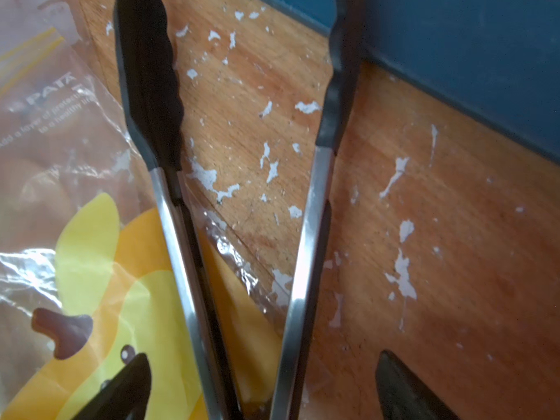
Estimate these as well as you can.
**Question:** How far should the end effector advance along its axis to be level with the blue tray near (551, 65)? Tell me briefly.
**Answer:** 7.6 cm.

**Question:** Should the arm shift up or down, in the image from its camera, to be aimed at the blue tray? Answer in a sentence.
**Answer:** It's up.

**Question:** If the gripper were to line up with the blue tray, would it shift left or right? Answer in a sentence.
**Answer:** That's right.

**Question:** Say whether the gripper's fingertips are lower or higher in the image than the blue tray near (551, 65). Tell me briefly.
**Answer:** In the image, the gripper's fingertips appear lower than the blue tray near (551, 65).

